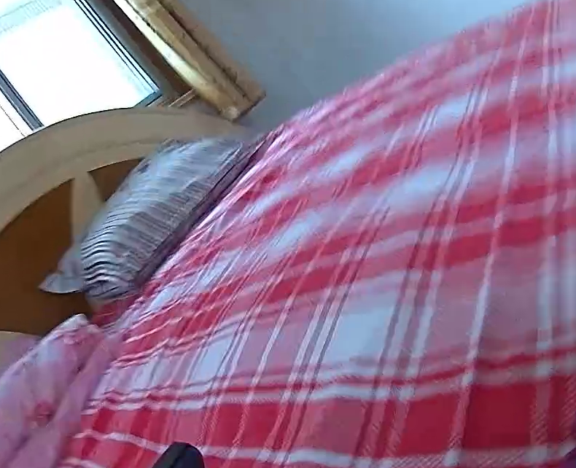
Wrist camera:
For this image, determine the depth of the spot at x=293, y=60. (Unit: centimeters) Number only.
198.6
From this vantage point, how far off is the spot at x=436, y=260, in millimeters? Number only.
287
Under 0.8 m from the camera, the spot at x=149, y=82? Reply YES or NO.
NO
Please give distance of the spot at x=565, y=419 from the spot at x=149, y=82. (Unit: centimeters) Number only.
179.6
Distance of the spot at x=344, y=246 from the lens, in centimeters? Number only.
39.0
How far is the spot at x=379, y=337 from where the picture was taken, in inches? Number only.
10.5
